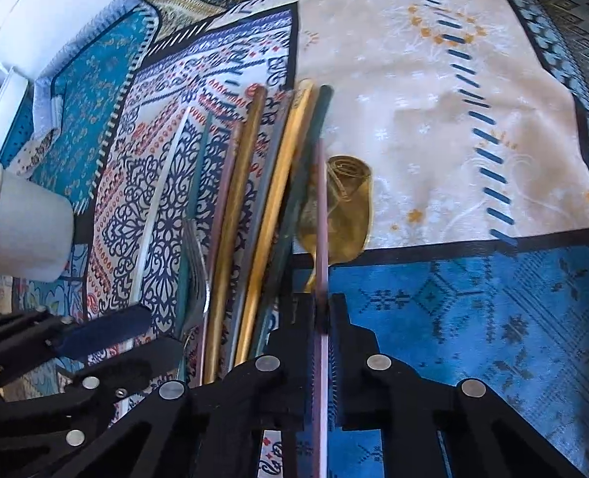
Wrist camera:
Is it more than 10 in from the camera to the point at (x=415, y=175)? Answer yes or no.
=> no
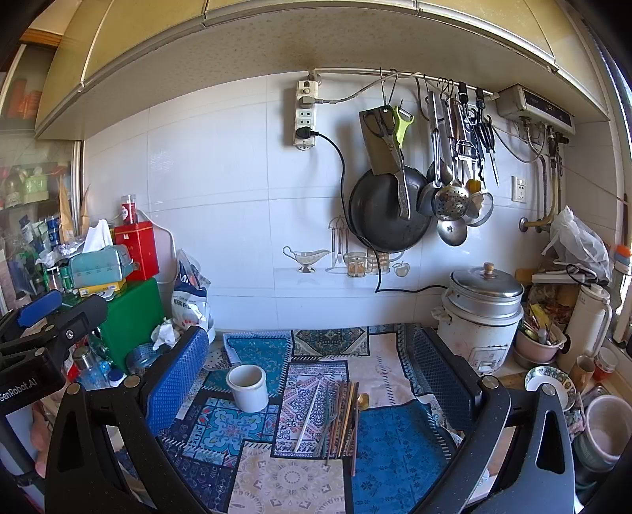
Is it more than 19 in from the camera to the point at (x=157, y=236)? Answer yes or no.
=> yes
